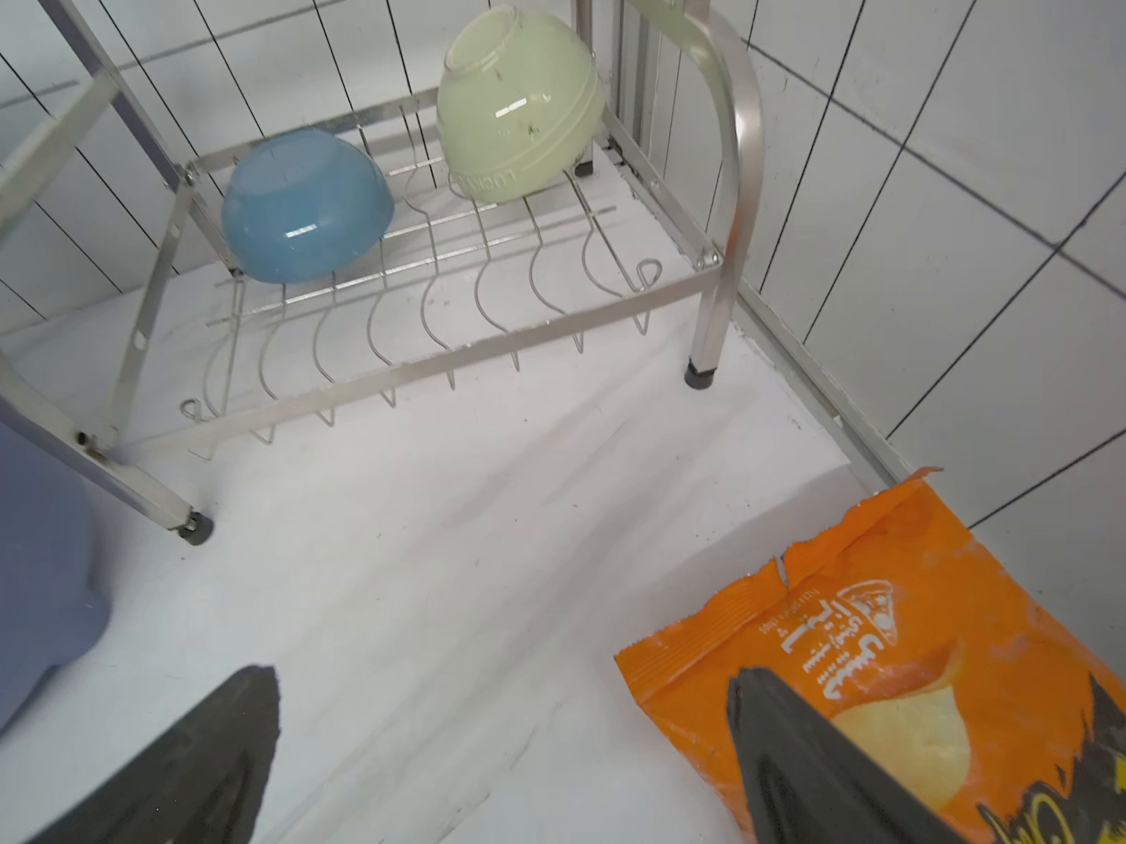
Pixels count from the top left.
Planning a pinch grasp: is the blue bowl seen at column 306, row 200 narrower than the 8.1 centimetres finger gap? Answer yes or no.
no

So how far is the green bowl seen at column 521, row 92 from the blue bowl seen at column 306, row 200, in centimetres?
14

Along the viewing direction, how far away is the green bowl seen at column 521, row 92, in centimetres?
27

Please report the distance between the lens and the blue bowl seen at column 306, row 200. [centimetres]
29

